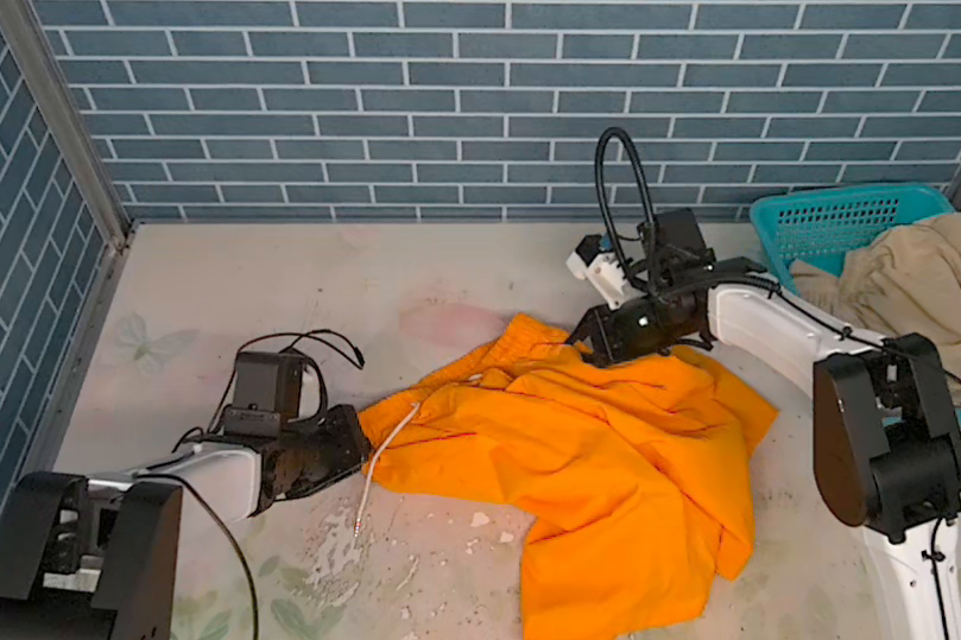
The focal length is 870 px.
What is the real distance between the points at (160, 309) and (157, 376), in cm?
10.5
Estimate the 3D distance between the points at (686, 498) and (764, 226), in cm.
40.0
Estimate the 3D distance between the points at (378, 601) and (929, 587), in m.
0.52
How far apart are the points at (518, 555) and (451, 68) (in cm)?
58.8
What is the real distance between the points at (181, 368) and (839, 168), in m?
0.92
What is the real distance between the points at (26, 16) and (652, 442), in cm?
86.0
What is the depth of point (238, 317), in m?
1.14
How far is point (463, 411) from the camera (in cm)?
95.4
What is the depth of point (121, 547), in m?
0.49
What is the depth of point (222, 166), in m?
1.22
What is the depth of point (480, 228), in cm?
126.1
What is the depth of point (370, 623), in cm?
88.4
